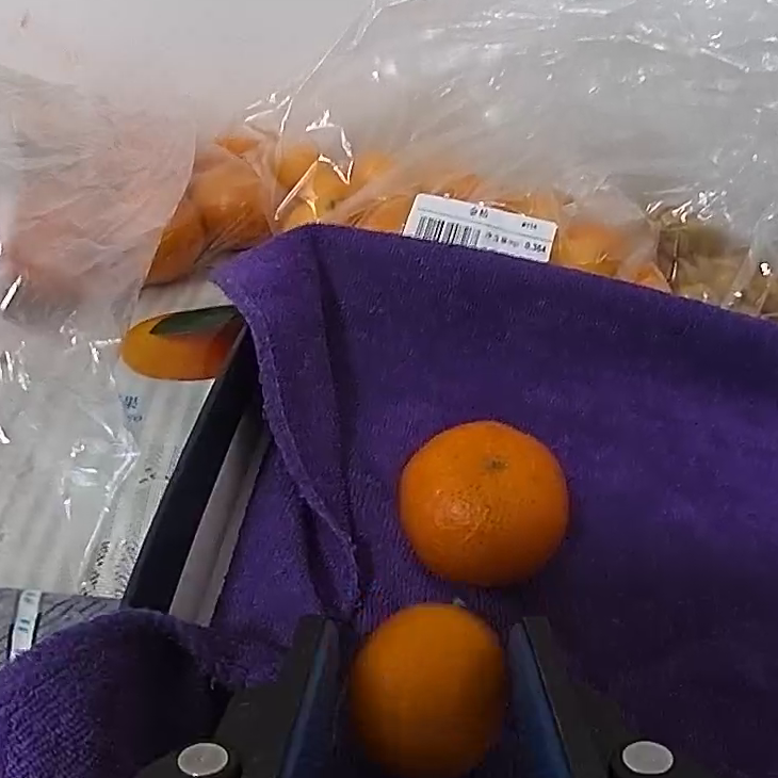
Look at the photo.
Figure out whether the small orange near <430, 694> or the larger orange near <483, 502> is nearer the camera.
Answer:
small orange
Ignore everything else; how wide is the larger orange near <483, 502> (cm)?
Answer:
4.1
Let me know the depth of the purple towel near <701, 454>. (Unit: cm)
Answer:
20.9
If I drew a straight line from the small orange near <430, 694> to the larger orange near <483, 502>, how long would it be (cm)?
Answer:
4.9
